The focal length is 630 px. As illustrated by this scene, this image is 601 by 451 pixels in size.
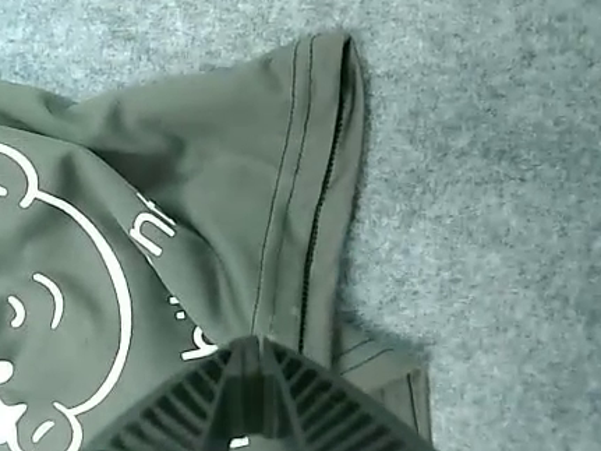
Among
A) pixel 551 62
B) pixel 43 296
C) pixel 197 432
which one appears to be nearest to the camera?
pixel 197 432

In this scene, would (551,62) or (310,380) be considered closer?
(310,380)

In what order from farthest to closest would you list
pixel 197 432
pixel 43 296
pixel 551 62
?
1. pixel 551 62
2. pixel 43 296
3. pixel 197 432

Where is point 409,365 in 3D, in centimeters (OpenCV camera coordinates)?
(4.2, 5.3, 23.9)

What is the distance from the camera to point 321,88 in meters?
0.236

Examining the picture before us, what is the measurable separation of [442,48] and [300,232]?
0.293 feet

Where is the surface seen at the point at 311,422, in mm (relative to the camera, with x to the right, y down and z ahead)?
(2, 32, 101)

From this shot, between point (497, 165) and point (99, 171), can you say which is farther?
point (497, 165)

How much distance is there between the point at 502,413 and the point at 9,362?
19.0 centimetres

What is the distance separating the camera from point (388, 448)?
0.094m

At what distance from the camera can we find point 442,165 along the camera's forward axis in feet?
0.813

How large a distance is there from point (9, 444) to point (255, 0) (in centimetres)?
19.3

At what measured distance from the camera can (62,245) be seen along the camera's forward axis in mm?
225

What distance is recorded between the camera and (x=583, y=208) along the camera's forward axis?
0.247m

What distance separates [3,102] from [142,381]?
11.3 centimetres

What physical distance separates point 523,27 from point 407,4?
0.045m

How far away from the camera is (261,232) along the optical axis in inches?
9.16

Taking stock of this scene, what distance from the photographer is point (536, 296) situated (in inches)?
9.82

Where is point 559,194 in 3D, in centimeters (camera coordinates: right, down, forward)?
(10.1, -1.2, 24.7)

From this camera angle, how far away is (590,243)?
247mm

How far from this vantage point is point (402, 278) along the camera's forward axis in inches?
9.89

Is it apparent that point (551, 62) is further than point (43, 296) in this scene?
Yes

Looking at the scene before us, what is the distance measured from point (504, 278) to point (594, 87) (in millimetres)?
80
